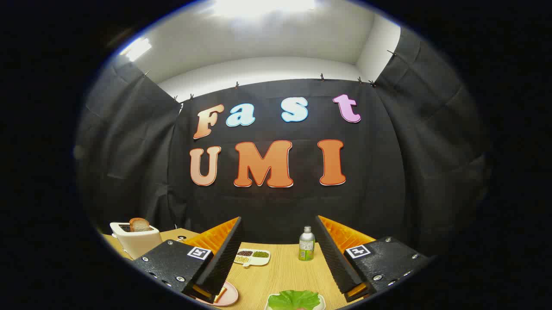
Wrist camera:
Operator: I'd like to know the distance between the surface at x=330, y=101 and the surface at x=344, y=247.
Robot: 1134 mm
Operator: What's the depth of the surface at x=393, y=119 in this frame?
Robot: 782 mm
Operator: Work out which of the surface at x=344, y=247 and the surface at x=286, y=256 is closer to the camera.
Robot: The surface at x=344, y=247
Operator: Estimate the true distance between the surface at x=243, y=181 and the surface at x=261, y=177.
Robot: 115 mm
Operator: What's the camera's distance to the surface at x=243, y=181?
Robot: 839 mm
Operator: What's the z-distance of the surface at x=261, y=177 from the camera?
Robot: 831 mm
